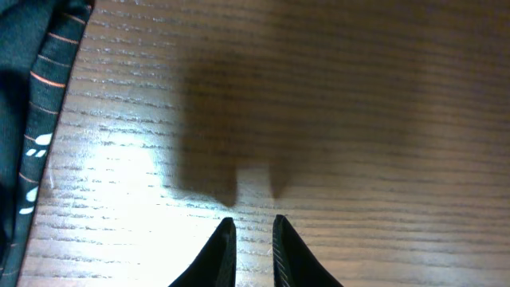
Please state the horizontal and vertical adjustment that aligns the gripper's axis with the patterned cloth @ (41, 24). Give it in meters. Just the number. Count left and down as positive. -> +0.066, -0.071
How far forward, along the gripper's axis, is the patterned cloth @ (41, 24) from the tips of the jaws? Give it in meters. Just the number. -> 0.016
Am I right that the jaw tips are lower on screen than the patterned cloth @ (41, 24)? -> yes
